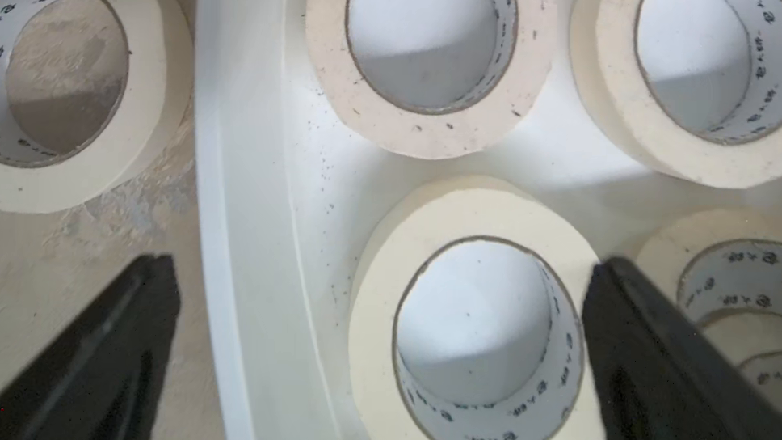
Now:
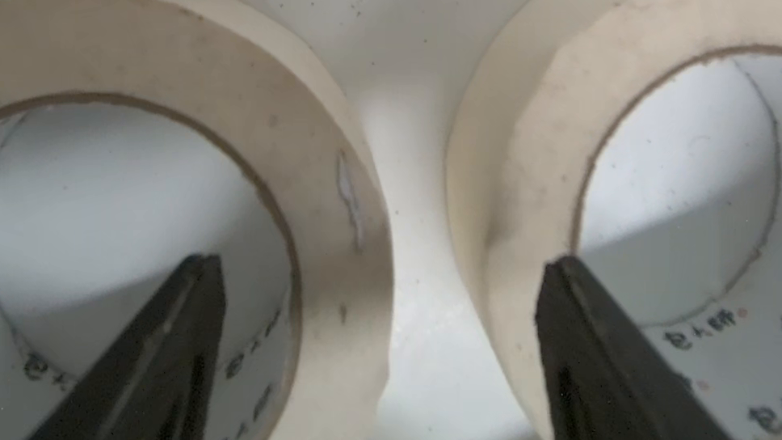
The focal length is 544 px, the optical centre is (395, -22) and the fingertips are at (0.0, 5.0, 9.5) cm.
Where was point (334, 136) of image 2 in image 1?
out of view
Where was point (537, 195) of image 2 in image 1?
[620, 1]
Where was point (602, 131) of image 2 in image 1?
out of view
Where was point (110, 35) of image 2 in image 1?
out of view
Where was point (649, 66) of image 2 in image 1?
out of view
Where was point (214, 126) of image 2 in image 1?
out of view
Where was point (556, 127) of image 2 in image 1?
out of view
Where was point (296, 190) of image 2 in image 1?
out of view
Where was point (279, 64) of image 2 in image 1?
out of view
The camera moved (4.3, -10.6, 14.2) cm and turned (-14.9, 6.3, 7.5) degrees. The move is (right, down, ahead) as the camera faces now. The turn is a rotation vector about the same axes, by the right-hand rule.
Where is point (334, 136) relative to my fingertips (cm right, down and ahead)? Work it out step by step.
Match in image 1: out of view, so can't triangulate
Depth by eye ≈ 10.1 cm
Right of the camera = (x − centre x) × depth ÷ focal length = (334 − 395) × 10.1 ÷ 544 = -1.1 cm
Down from the camera = (y − centre y) × depth ÷ focal length = (136 − (-22)) × 10.1 ÷ 544 = 2.9 cm
From the fingertips = (right, down, depth) − fingertips = (-1.1, 2.9, 10.1) − (0.0, 5.0, 9.5) = (-1.1, -2.1, 0.6) cm
Between the fingers? no
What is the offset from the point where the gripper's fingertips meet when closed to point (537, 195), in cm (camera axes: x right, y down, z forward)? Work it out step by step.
Match in image 1: (620, 1)
Lens distortion: small
Without the rotation = (620, 1) rotated by (14.9, -6.3, -7.5) degrees = (550, -166)
Parallax in y = -166 − 195 = -361 px
Pixels from centre = -166 − (-22) = -144 px
Depth = (focal length × move down − pixels from centre × move ahead) ÷ parallax = (544 × (-10.6) − (-144) × 14.2) ÷ (-361) = (-5766.4 − (-2044.8)) ÷ (-361) = -3721.6 ÷ (-361) = 10.3 cm
Right of the camera ≈ 2.7 cm
Down from the camera ≈ 3.8 cm
From the fingertips = (right, down, depth) − fingertips = (2.7, 3.8, 10.3) − (0.0, 5.0, 9.5) = (2.7, -1.2, 0.8) cm
Between the fingers? maybe
